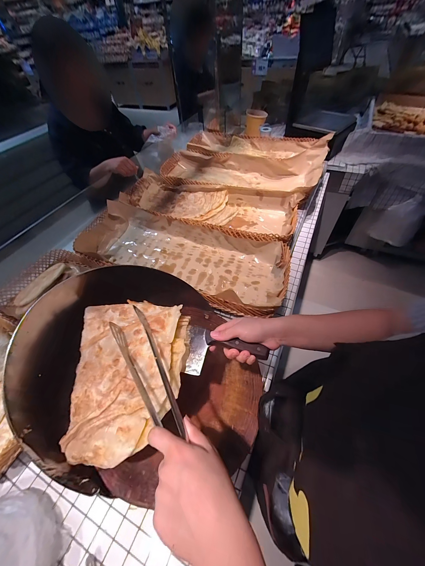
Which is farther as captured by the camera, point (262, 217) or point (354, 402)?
point (262, 217)

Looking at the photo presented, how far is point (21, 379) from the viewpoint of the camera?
15.61 inches

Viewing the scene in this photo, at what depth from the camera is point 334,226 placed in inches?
65.23

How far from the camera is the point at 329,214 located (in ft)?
5.113

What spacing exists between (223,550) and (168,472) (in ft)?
0.254

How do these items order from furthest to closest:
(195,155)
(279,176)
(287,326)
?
1. (195,155)
2. (279,176)
3. (287,326)

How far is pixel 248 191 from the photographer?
3.338ft

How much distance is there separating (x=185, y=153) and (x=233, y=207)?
0.625 metres

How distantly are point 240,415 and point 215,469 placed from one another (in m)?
0.315

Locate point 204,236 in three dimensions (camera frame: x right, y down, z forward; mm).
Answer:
(-34, -192, 880)

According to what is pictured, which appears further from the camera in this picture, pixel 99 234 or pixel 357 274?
pixel 357 274

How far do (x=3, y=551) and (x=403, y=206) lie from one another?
2110mm

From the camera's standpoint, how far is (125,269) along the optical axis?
523 millimetres

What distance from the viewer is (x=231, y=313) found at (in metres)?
0.670

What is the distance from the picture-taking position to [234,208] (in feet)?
3.440

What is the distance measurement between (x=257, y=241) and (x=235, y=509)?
0.700m

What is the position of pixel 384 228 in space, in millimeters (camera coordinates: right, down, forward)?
(1224, -385, 1533)

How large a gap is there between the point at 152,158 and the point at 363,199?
4.668ft

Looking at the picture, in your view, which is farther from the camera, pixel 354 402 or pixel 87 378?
pixel 87 378

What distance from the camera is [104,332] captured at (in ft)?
1.492

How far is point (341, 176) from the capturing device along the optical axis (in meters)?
1.337

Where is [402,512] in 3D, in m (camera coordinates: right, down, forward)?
(0.135, 0.164, 0.154)

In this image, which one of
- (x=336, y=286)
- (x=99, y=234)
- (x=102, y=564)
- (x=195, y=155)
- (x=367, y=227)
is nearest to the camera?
(x=102, y=564)
